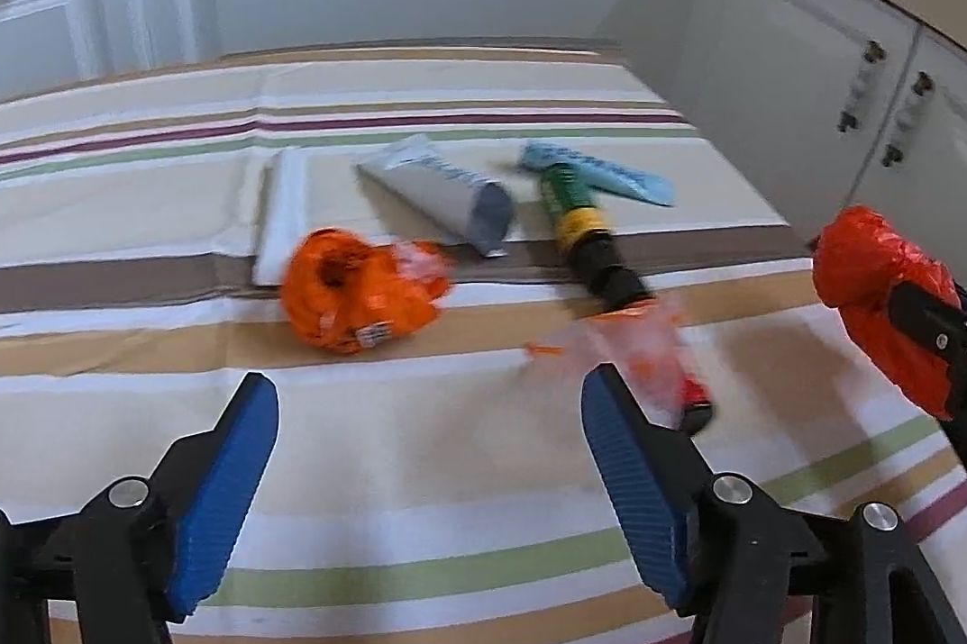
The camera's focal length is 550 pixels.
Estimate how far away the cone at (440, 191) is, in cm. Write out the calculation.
Physical span ≈ 2.7 cm
Opposite edges: (425, 217), (456, 165)
Span in pixels = √((456 − 425)² + (217 − 165)²) = 61 px
Distance from the camera = focal length × physical span ÷ span in pixels = 550 × 2.7 ÷ 61 = 24.3 cm
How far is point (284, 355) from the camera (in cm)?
19.4
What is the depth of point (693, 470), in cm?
7.7
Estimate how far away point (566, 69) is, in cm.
41.4
